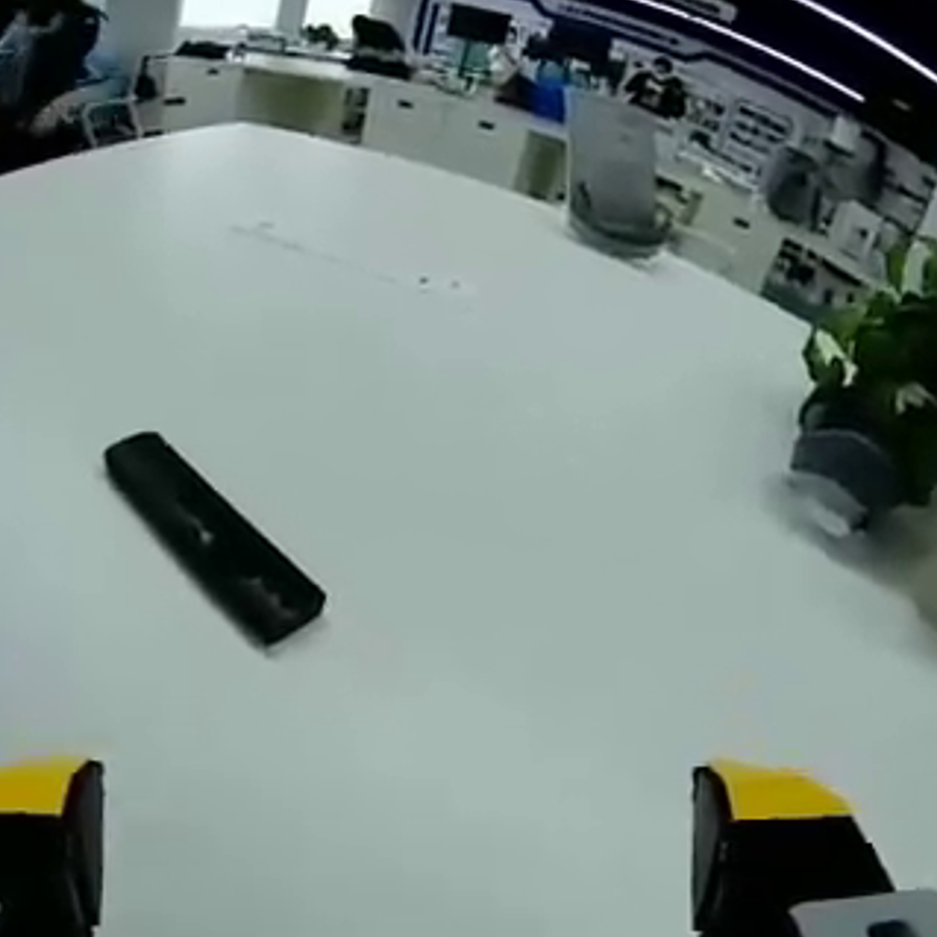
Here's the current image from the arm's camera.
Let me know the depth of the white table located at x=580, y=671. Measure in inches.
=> 11.6 in
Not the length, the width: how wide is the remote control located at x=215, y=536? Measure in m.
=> 0.040 m
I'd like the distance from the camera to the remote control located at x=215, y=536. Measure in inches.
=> 11.6 in
